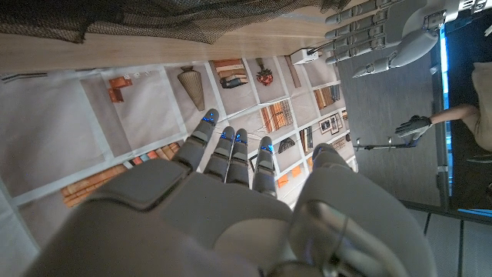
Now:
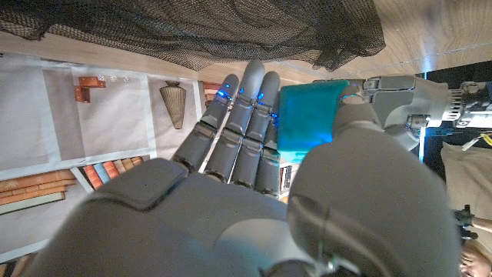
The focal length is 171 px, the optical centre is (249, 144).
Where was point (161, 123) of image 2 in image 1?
[186, 108]
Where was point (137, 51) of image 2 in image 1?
[159, 34]
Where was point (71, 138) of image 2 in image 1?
[117, 136]
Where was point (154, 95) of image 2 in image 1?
[174, 83]
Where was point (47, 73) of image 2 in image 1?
[84, 82]
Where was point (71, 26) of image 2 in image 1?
[105, 20]
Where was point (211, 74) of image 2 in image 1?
[220, 49]
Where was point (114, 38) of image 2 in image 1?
[141, 24]
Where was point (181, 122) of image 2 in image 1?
[203, 104]
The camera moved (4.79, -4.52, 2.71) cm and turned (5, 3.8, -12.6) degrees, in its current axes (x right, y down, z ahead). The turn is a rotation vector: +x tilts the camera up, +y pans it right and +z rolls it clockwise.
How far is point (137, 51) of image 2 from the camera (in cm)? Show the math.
In image 1: (159, 34)
Lens distortion: small, but non-square pixels can throw off triangulation
Depth by eye ~ 29.4 cm
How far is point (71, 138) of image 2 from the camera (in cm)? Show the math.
In image 1: (117, 136)
Lens distortion: small
Corrected for the turn = (117, 136) rotated by (-5, -3.8, 12.6) degrees = (103, 120)
Shift in x = 103 - 71 = 32 px
Pixels from centre = 103 - 249 = -146 px
Depth = (focal length * move right - pixels from centre * move ahead) / shift = (171 * 4.79 - (-146) * 2.71) / 32 = (819.09 - (-395.66)) / 32 = 1214.75 / 32 = 38.0 cm
